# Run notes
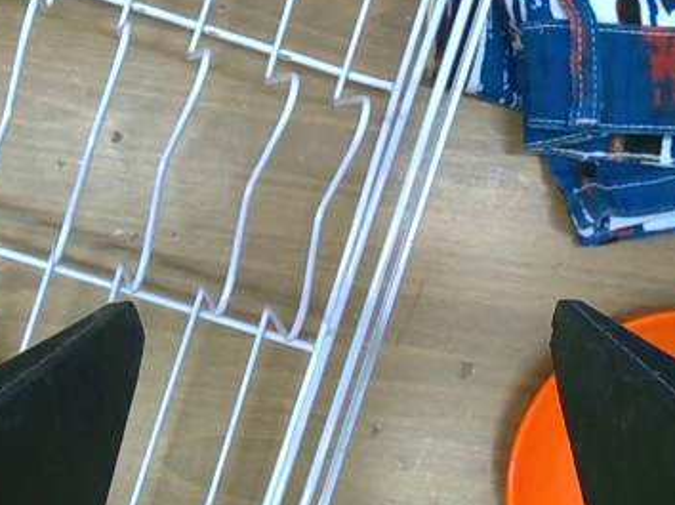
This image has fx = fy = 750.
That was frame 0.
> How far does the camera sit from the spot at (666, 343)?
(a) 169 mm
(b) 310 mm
b
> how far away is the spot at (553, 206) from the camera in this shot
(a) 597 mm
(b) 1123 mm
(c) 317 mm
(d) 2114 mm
c
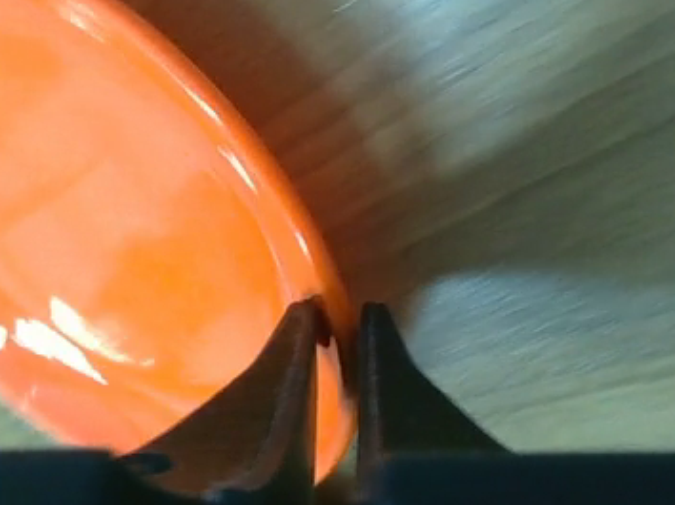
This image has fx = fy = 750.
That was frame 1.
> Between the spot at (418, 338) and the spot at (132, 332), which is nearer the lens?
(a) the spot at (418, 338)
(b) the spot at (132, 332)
a
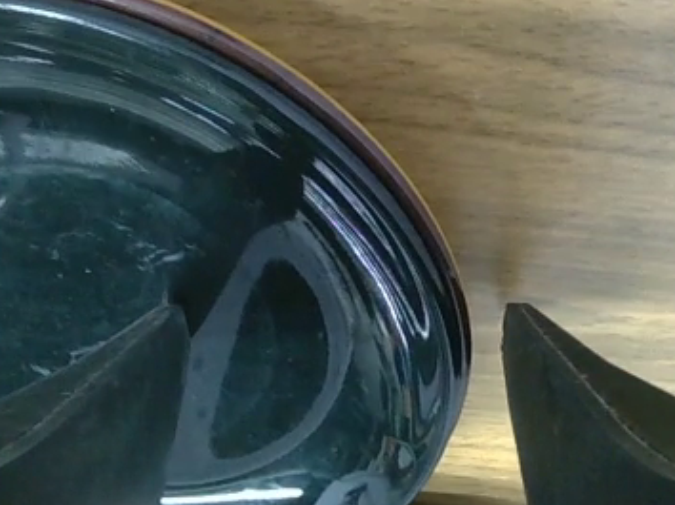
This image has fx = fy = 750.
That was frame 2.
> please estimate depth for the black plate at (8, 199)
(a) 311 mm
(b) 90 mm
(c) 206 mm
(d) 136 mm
d
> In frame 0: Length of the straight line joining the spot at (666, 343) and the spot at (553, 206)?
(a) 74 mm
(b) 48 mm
a
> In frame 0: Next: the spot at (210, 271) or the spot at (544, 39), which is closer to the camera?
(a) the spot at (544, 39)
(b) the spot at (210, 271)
a
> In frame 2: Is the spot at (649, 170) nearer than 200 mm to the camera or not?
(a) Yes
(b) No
a
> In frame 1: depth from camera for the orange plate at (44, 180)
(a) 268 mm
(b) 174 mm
b
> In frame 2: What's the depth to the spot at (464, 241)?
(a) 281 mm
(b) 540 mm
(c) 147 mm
c
